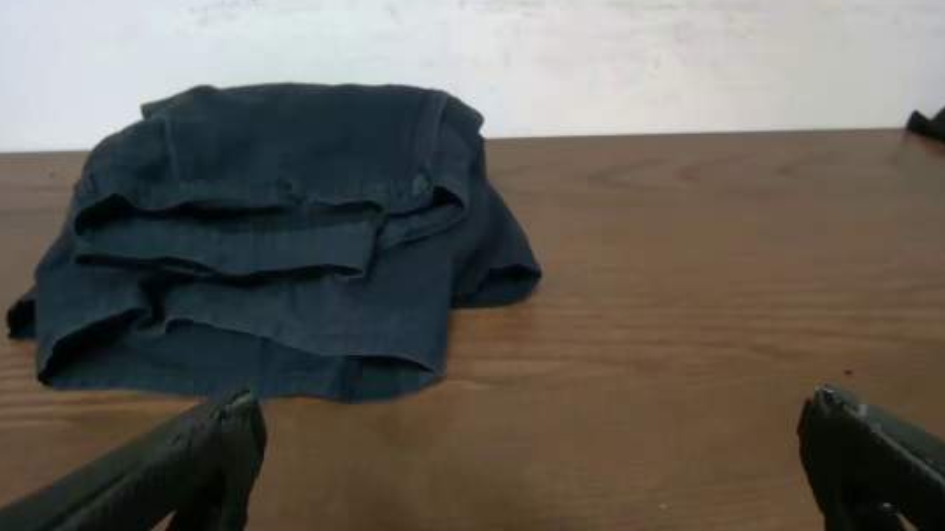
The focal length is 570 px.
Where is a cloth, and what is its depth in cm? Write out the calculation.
Position in the image: (291, 222)
Endpoints: (58, 237), (528, 246)
Apparent size = sqrt((528 - 58)**2 + (246 - 237)**2) = 470 px
Real size ~ 27.7 cm
Distance from the camera = focal length * real size / apparent size = 570 * 27.7 / 470 = 33.6 cm
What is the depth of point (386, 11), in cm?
54.1
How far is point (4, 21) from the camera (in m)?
0.494
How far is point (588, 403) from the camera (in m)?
0.317
